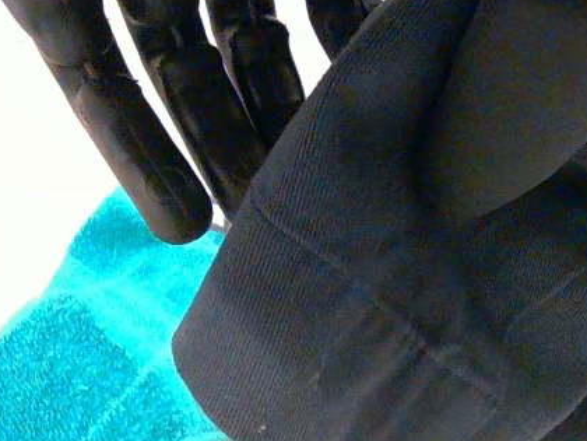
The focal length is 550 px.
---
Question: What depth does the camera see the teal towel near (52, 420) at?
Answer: 25.0cm.

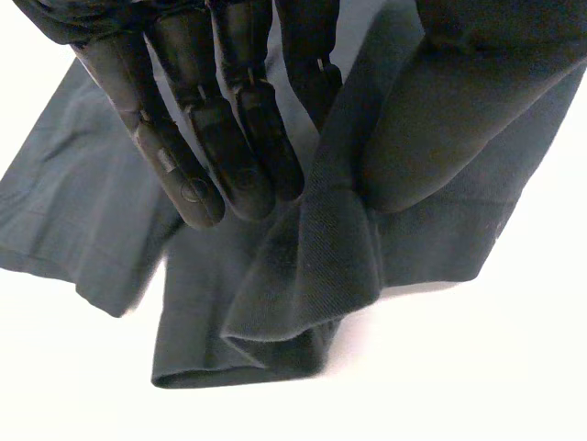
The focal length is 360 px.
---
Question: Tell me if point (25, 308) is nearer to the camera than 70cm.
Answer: Yep

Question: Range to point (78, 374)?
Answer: 25.0cm, roughly.

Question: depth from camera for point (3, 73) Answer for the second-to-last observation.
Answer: Close to 53.9cm.

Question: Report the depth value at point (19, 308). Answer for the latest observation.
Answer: 28.3cm, roughly.

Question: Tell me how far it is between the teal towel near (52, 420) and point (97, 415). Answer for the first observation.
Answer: Roughly 2.2cm.

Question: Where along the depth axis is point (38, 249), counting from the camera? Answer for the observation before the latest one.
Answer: The camera is 59.1cm from point (38, 249).

